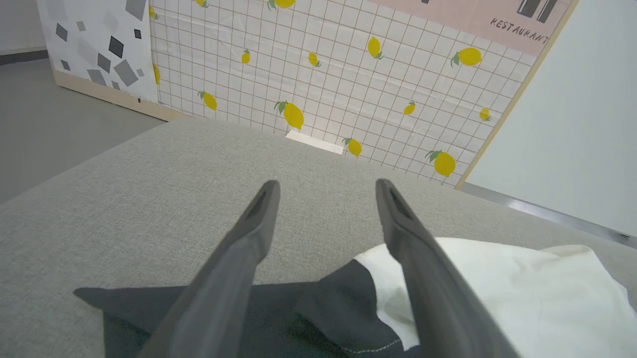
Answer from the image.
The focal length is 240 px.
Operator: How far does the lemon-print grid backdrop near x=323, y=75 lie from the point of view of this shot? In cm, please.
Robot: Maybe 79.1 cm.
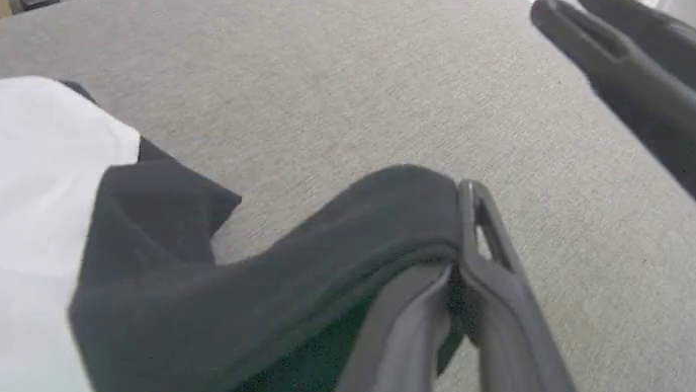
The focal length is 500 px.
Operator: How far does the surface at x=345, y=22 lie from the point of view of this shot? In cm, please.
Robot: Maybe 42.2 cm.
